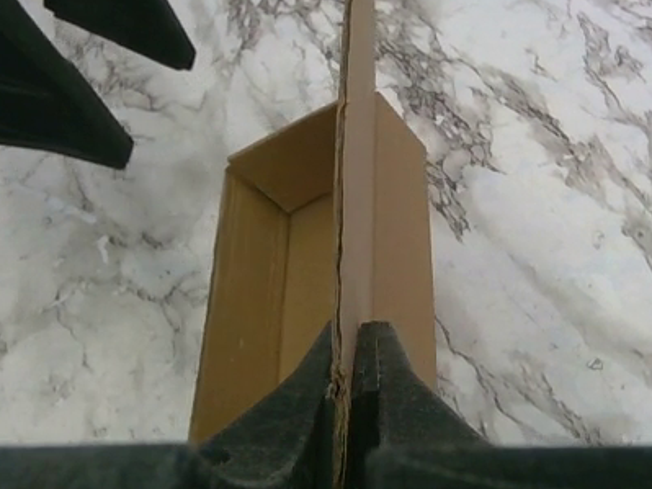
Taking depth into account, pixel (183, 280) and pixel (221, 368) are 0.092 metres apart.
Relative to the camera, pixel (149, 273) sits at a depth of 0.377 metres.
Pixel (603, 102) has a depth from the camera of 0.422 metres.
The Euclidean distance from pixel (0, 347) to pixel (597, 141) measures 0.375 metres.
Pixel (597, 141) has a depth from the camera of 0.406 metres.
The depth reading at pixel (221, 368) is 0.296 metres.
